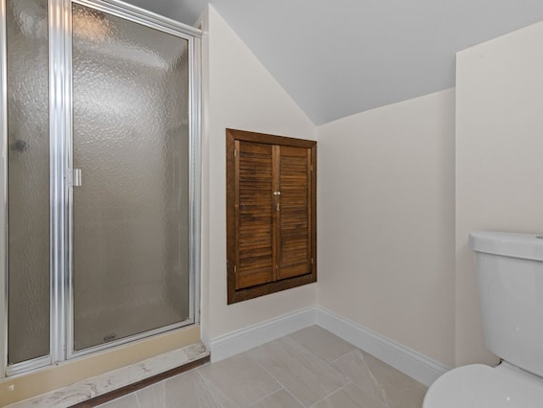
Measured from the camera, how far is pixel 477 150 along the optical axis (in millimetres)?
1143

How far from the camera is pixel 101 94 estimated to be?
4.75ft

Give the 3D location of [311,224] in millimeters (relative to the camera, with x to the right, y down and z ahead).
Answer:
(301, 155, 2074)

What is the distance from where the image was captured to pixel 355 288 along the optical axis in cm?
183

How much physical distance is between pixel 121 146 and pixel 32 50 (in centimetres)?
53

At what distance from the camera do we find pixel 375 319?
5.58ft

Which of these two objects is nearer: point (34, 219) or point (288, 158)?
point (34, 219)

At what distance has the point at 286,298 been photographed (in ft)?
6.52

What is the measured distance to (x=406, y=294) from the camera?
1533mm

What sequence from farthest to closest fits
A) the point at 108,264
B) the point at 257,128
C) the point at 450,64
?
the point at 257,128 > the point at 108,264 > the point at 450,64

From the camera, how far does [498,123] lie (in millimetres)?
1079

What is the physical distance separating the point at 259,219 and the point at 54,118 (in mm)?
1176

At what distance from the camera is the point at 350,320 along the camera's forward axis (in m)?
1.86

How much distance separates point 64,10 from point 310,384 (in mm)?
2221

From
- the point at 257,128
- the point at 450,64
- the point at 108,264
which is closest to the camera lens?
the point at 450,64

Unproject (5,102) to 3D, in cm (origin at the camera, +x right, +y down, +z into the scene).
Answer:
(-116, -44, 125)

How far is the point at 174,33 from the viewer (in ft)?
5.38

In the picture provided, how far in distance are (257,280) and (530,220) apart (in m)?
1.41

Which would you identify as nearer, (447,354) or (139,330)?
(447,354)

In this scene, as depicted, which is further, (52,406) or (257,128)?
(257,128)

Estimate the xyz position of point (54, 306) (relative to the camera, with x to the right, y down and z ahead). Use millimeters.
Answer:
(-1027, 484, 1357)

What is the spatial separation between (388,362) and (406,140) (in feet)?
4.21

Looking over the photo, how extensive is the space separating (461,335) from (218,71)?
1.87 meters
